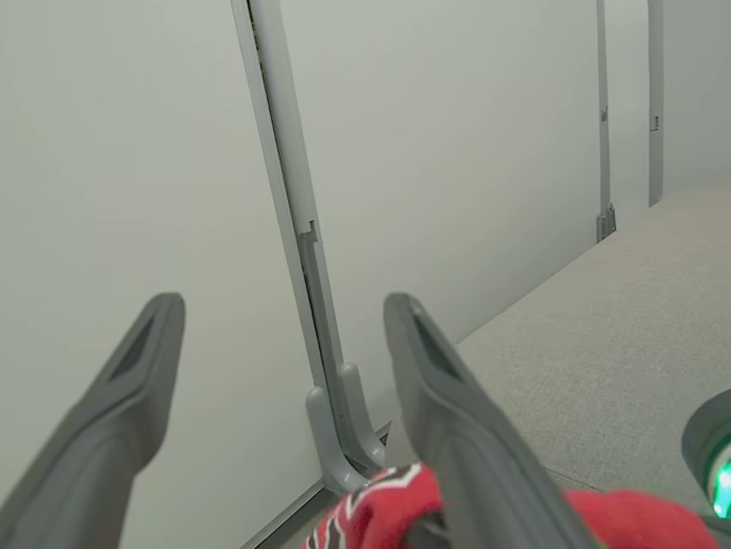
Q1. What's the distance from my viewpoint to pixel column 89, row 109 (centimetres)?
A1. That's 53.6cm.

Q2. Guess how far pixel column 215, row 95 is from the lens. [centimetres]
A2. Pixel column 215, row 95 sits about 64.9cm away.

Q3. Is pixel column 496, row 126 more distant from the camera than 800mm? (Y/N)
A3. Y

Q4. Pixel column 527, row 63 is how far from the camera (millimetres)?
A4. Estimated at 1214mm.

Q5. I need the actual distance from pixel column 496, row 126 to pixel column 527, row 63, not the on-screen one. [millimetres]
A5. About 187mm apart.

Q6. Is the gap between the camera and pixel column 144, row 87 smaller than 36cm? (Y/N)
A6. N

